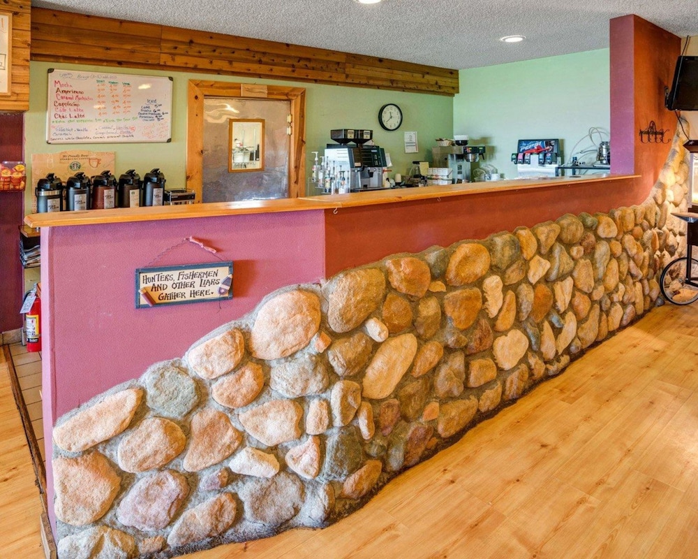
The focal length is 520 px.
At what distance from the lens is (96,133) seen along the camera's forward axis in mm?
3762

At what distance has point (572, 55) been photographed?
502 centimetres

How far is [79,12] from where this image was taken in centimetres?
351

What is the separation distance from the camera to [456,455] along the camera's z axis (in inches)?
90.8

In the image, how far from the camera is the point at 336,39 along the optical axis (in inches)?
173

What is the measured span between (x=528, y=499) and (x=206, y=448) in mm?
1223

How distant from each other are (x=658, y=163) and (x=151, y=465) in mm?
4276

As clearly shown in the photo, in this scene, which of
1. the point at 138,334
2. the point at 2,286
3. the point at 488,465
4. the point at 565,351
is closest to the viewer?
the point at 138,334

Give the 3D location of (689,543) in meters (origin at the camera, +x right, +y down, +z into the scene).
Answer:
(1.14, 0.88, 1.75)

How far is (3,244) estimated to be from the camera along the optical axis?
12.1ft

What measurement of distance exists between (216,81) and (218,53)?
0.21 metres

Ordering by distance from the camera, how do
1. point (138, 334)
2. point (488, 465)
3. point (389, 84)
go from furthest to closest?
point (389, 84), point (488, 465), point (138, 334)

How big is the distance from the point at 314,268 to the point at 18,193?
2862 mm

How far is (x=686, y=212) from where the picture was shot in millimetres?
4492

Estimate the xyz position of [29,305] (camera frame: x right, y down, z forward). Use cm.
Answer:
(-150, 12, 246)

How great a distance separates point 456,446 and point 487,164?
169 inches

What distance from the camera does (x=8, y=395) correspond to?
2924mm

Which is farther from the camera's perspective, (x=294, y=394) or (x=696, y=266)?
(x=696, y=266)

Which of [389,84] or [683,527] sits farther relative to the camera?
[389,84]

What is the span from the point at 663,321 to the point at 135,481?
3877mm

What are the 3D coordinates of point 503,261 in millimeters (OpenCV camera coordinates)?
(754, -87, 2559)

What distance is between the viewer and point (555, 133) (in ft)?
17.3

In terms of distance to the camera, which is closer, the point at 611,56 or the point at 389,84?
the point at 611,56
